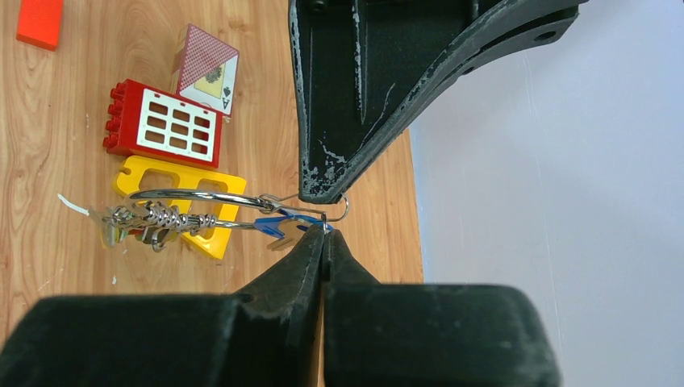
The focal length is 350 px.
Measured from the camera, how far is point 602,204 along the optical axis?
542mm

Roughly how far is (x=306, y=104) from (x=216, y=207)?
29.0cm

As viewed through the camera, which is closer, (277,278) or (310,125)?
(277,278)

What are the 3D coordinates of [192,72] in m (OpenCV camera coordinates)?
(-0.156, -0.126, 0.367)

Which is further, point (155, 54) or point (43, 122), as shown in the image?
point (155, 54)

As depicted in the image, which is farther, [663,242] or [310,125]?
[663,242]

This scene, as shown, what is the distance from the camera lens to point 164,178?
349 mm

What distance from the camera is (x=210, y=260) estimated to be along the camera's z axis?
14.90 inches

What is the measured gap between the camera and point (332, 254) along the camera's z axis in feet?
0.35

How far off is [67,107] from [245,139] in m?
0.18

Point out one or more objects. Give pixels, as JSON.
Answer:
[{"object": "red window block", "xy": [165, 121]}, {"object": "keyring", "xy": [202, 192]}]

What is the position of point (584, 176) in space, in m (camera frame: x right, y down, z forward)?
(0.401, -0.025, 0.560)

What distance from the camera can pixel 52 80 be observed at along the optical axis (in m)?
0.29

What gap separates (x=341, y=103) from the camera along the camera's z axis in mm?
128

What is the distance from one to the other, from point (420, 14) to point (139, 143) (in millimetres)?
280

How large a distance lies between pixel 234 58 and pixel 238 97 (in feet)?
0.15

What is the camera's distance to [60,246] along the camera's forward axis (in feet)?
0.93

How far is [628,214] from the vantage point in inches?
20.52
